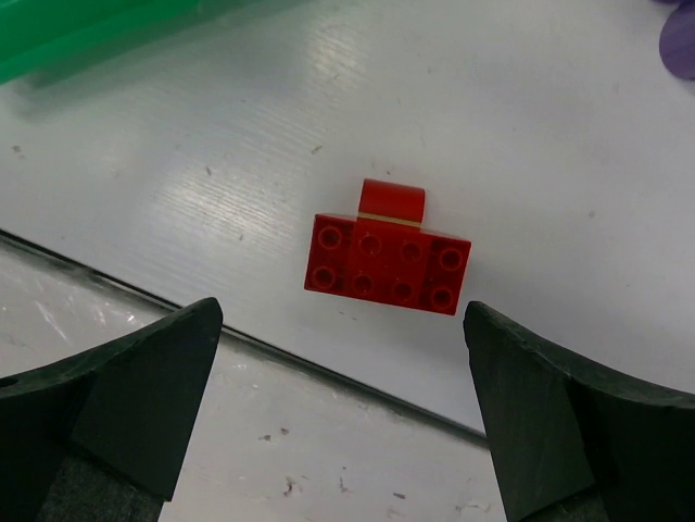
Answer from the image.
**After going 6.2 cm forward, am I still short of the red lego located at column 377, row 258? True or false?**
false

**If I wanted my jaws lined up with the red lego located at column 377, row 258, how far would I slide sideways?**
1.4 cm right

